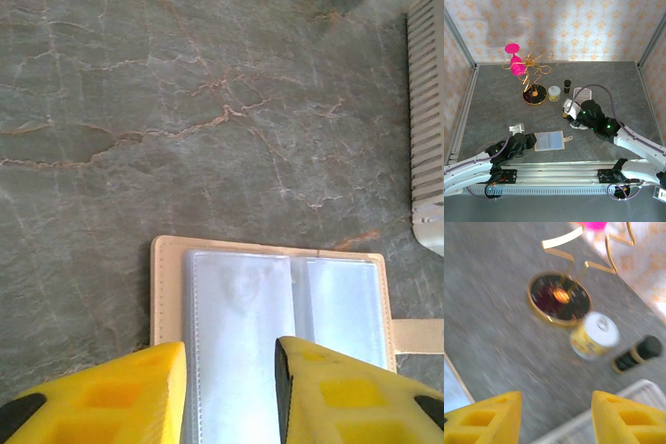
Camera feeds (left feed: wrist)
<question>Looking down the gripper's axis, how far ahead of the tips is the open cream-beige folding card holder located at (239, 306)? No need to be exact.</question>
<answer>0.06 m</answer>
